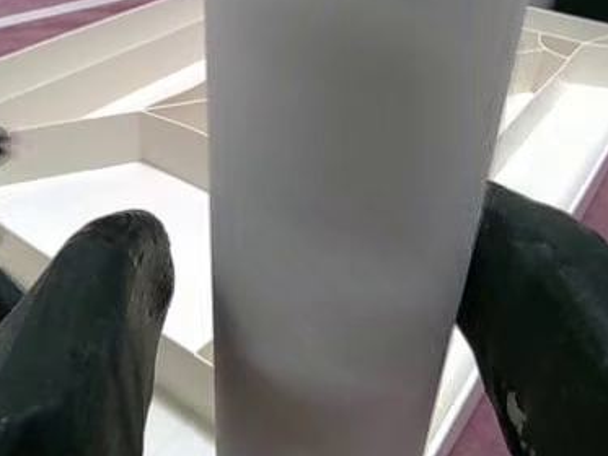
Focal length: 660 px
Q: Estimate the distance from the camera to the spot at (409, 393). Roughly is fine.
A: 9 centimeters
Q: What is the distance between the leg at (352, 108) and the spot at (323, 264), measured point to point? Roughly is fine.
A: 2 centimeters
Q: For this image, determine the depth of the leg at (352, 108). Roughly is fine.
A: 7 centimeters
